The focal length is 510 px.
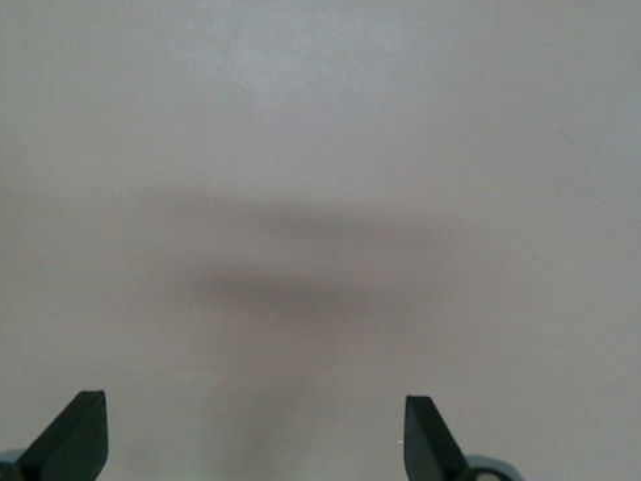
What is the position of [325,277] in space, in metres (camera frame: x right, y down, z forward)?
(0.005, 0.043, 0.590)

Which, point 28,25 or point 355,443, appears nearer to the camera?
point 28,25

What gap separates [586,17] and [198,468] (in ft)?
2.253

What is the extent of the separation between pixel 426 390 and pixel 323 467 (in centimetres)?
16.2

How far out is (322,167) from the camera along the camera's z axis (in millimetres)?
560

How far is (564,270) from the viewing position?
0.605 m

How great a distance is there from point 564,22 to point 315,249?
358mm

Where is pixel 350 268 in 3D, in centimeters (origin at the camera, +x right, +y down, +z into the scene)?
(3.3, 3.2, 59.0)

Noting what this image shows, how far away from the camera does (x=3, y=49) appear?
1.669 ft

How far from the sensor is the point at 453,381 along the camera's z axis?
24.88 inches

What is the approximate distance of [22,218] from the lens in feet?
1.816

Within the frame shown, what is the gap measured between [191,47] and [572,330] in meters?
0.545

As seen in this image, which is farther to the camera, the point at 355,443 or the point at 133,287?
the point at 355,443

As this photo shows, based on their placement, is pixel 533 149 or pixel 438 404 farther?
pixel 438 404

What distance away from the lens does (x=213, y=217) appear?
22.26 inches

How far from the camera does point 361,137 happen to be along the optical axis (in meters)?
0.554

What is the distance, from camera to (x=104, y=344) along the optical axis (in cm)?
59.5

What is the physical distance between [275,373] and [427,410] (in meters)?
0.497

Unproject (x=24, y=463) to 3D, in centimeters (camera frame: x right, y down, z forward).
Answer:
(-6.8, 5.1, 11.4)

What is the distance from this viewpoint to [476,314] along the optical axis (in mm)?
613

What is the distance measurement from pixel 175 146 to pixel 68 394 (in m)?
0.333
